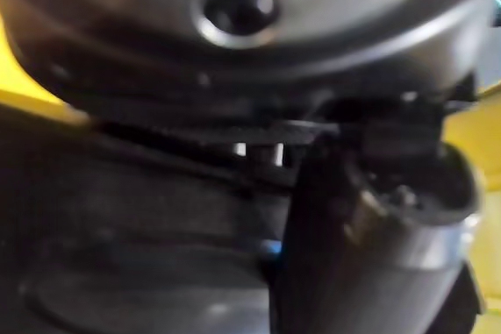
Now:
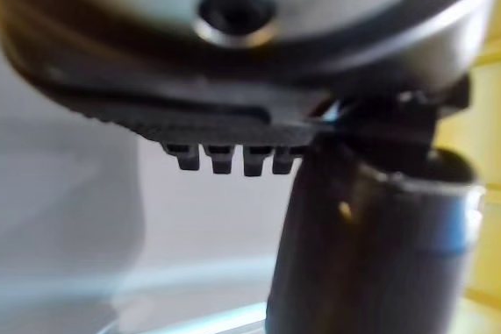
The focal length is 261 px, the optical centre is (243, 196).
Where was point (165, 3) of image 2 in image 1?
moved
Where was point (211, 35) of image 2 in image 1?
moved
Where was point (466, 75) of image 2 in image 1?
on the gripper
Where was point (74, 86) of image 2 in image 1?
on the gripper
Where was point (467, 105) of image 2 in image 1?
on the gripper
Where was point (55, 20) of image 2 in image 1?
on the gripper
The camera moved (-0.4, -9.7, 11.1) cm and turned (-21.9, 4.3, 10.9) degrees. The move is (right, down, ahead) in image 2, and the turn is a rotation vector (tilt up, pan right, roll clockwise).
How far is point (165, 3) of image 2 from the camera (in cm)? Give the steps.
Match in image 1: it moved, so can't triangulate
Estimated depth ≈ 4.4 cm
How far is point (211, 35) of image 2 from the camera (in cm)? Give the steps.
Match in image 1: it moved, so can't triangulate
Estimated depth ≈ 4.6 cm
